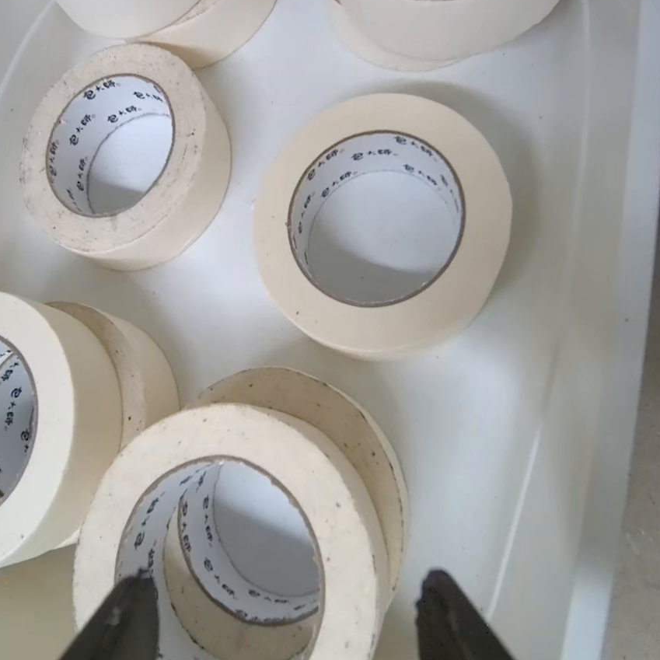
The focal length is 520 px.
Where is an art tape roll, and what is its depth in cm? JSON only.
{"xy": [130, 84], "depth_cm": 30.4}
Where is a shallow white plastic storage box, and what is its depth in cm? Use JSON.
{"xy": [508, 414], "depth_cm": 23.4}
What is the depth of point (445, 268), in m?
0.23
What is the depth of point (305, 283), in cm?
24.2
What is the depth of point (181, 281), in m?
0.30
